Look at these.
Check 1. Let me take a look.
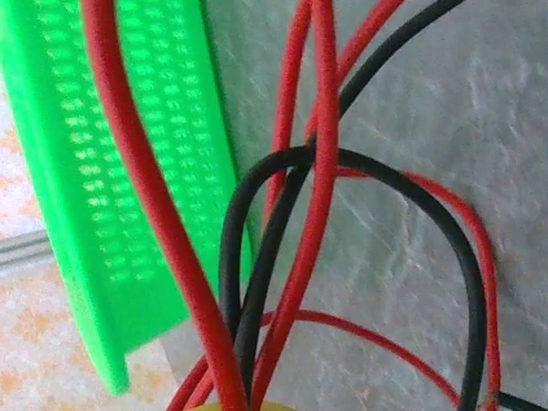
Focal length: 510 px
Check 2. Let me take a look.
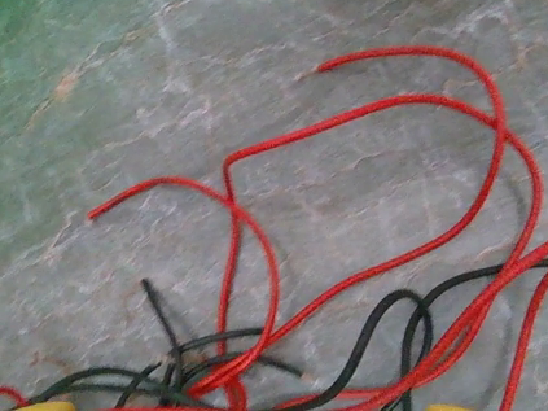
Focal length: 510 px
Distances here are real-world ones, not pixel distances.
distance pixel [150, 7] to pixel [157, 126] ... 6.7 centimeters
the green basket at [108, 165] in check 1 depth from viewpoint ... 22.3 centimeters
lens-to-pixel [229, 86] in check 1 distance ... 26.4 centimeters
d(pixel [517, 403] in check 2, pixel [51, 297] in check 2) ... 21.0 centimeters
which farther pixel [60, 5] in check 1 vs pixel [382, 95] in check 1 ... Pixel [60, 5] in check 1
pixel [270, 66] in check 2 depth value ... 24.2 centimeters
